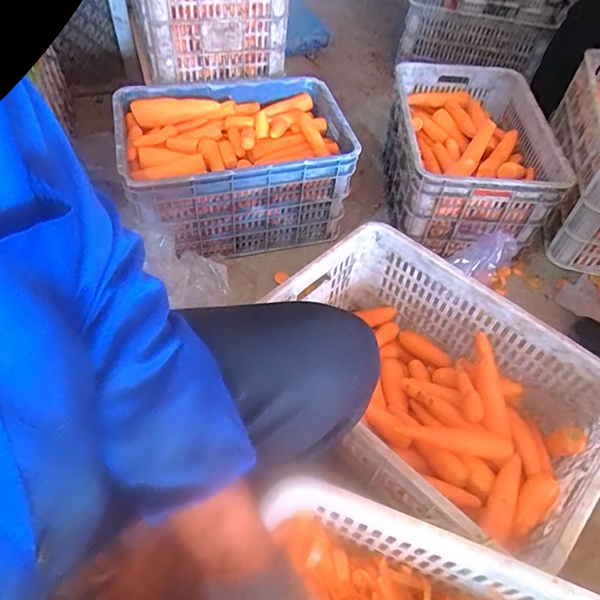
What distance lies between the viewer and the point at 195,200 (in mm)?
996

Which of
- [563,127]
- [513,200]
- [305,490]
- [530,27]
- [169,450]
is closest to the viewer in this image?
[169,450]

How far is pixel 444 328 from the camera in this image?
90.3 cm

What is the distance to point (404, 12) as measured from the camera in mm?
1878

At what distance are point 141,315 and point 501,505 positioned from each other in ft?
1.882

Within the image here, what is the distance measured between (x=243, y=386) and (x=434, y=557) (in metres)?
0.333

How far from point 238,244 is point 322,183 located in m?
0.256

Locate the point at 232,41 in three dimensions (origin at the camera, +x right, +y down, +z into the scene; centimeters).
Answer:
(-16.9, -64.4, 113.0)

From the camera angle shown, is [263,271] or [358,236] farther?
[263,271]

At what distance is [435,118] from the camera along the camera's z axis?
4.364 ft

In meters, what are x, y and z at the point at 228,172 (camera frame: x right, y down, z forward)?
(-0.151, -0.270, 0.964)

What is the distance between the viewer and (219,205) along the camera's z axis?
103.1 centimetres

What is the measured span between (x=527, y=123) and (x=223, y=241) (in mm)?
891

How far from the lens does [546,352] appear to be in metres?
0.756

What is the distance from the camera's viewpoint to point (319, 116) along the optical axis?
1192 millimetres

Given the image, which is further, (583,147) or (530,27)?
(530,27)

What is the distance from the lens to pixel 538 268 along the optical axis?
1.213 m

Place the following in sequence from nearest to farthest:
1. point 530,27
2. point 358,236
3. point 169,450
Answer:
point 169,450 → point 358,236 → point 530,27

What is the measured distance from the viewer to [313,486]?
0.526m

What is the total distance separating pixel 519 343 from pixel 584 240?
545 millimetres

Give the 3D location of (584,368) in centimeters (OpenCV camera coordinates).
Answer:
(45.2, 10.9, 71.9)

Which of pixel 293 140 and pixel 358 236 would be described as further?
pixel 293 140

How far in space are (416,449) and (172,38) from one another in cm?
104.7
